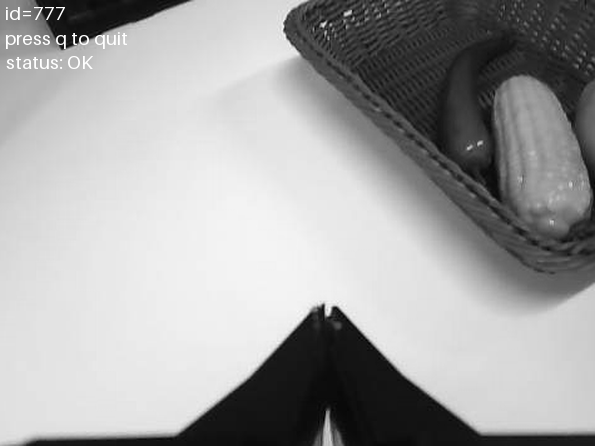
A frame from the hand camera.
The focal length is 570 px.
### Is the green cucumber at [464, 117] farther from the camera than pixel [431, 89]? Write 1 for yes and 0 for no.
0

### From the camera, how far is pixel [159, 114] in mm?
The estimated depth of pixel [159, 114] from the camera is 480mm.

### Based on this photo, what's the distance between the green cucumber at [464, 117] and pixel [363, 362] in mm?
Measured in 3D, the distance from the green cucumber at [464, 117] to pixel [363, 362] is 296mm.

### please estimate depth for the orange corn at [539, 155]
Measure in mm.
In this image, the depth of the orange corn at [539, 155] is roughly 319mm.

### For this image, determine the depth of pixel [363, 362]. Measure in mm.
The distance from the camera to pixel [363, 362] is 101mm.

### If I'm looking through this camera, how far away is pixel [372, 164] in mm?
Seen from the camera, pixel [372, 164] lies at a depth of 412mm.

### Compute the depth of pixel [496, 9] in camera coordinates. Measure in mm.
Pixel [496, 9] lies at roughly 463mm from the camera.

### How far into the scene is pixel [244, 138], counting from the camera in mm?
Pixel [244, 138] sits 448mm from the camera.

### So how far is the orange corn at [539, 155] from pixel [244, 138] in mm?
As the crow flies, the orange corn at [539, 155] to pixel [244, 138] is 223mm.

